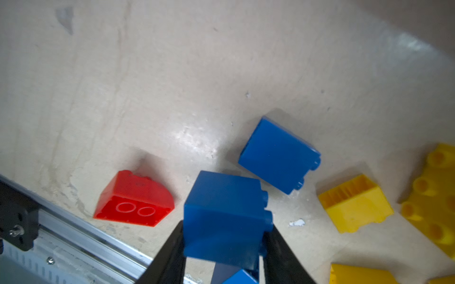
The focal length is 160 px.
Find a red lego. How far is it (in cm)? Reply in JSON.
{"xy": [136, 200], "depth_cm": 11.4}
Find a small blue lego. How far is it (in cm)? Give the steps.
Pixel: (277, 156)
Endpoints: (249, 138), (305, 174)
Apparent size = sqrt((305 - 249)**2 + (174 - 138)**2) = 67 px
True size ~ 4.0 cm
Depth = focal length * true size / apparent size = 160 * 4.0 / 67 = 9.6 cm
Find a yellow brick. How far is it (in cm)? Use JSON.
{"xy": [345, 274], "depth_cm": 11.6}
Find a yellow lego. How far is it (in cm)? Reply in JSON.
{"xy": [356, 205], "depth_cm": 9.7}
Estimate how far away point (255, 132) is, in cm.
9.9
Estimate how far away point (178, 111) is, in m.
0.121
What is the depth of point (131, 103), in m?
0.127
